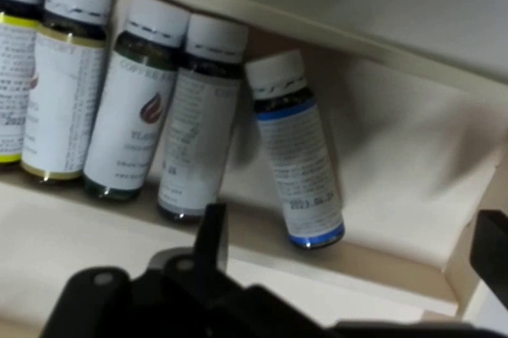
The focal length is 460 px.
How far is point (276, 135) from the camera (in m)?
0.170
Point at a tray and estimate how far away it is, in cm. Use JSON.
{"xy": [409, 157], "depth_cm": 19.4}
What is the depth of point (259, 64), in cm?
16.6
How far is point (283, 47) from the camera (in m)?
0.179
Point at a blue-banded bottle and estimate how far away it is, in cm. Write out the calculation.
Location: (299, 157)
Edge pixels: (272, 56), (322, 246)
Span in pixels = sqrt((322 - 272)**2 + (246 - 56)**2) = 196 px
Actual span ~ 7.6 cm
Depth = focal length * actual span / span in pixels = 460 * 7.6 / 196 = 17.8 cm
